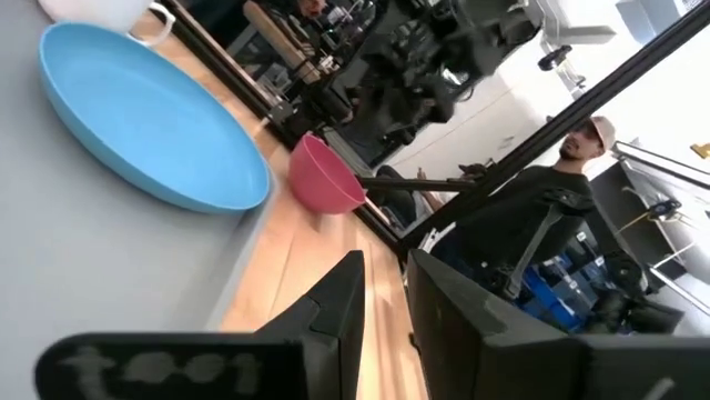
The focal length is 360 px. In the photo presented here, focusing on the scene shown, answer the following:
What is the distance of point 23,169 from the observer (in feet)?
0.872

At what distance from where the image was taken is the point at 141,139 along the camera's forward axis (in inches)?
14.97

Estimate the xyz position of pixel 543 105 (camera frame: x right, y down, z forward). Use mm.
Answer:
(2046, -1080, 3945)

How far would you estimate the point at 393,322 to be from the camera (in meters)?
0.589

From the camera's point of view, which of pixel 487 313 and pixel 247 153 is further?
pixel 247 153

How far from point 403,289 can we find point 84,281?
58.5cm

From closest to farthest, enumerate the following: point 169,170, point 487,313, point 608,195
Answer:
point 487,313
point 169,170
point 608,195

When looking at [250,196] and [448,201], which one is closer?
[250,196]

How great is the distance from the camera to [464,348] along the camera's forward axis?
6.5 cm

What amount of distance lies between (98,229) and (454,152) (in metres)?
4.103

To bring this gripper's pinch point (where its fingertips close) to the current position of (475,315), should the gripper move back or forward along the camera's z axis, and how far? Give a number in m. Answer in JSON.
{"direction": "back", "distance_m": 0.044}

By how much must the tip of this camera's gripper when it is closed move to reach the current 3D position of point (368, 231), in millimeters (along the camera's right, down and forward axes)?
(15, 48, 734)

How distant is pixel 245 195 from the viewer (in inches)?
17.27

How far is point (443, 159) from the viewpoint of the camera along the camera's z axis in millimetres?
4148

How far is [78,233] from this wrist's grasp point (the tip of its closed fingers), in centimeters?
26.7

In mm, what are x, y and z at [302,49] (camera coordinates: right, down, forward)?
(-304, -837, 1957)

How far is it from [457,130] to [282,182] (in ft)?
12.229

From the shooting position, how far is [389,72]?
1.739ft

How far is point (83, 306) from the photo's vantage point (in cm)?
23.3

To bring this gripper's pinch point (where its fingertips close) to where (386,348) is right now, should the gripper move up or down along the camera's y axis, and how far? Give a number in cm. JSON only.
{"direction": "down", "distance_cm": 18.9}

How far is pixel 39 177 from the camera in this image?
0.889 feet

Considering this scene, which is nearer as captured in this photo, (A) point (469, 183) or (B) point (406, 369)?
(B) point (406, 369)

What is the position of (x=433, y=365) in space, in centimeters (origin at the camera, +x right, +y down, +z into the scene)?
(1.7, 3.7, 8.2)

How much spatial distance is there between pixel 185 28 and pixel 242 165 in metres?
0.389

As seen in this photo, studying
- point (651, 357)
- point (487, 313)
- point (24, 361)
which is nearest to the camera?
point (651, 357)

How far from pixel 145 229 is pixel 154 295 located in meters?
0.068

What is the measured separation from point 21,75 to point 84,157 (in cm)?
9.7
